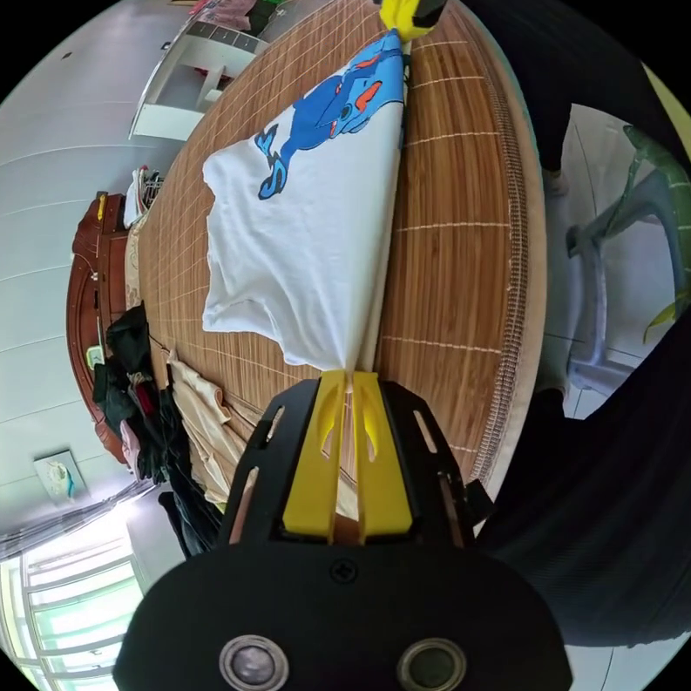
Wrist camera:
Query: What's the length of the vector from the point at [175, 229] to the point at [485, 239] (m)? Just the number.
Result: 1.233
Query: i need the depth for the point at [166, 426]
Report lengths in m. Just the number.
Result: 1.034
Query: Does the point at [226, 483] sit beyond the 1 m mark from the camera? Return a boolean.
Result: False
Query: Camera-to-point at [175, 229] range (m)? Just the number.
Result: 0.911
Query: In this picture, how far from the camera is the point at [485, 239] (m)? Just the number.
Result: 0.185
